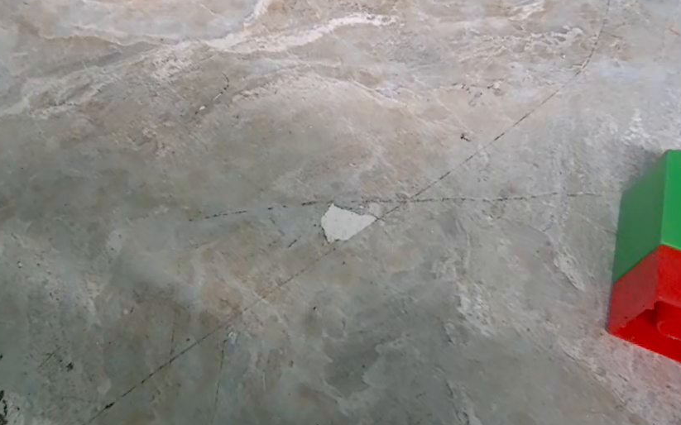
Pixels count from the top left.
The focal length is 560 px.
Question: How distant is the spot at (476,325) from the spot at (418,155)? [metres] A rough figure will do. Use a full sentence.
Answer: From the spot at (418,155) to the spot at (476,325) it is 0.07 metres.

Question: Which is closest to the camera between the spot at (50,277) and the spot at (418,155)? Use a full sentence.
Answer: Of the spot at (50,277) and the spot at (418,155), nearest the camera position is the spot at (50,277).

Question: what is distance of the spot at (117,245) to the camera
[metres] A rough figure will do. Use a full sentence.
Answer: The depth of the spot at (117,245) is 0.20 metres.

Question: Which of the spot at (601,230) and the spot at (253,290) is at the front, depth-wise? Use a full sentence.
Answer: Comparing the spot at (601,230) and the spot at (253,290), the smaller distance from the camera belongs to the spot at (253,290).

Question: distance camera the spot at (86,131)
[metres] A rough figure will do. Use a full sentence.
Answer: Relative to the camera, the spot at (86,131) sits at a depth of 0.23 metres.

